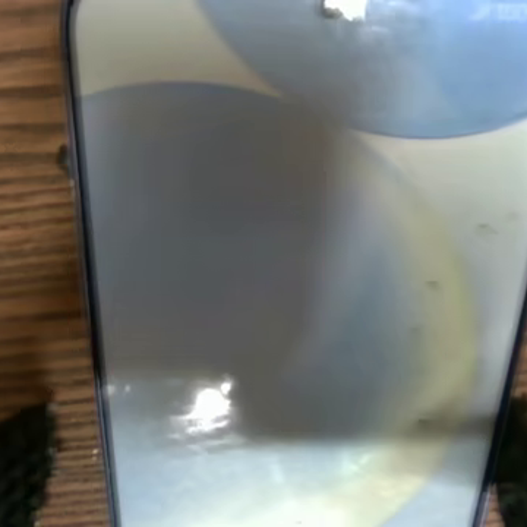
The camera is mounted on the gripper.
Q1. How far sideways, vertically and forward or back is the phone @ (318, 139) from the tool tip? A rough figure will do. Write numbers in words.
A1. One centimetre to the right, six centimetres up, zero centimetres forward

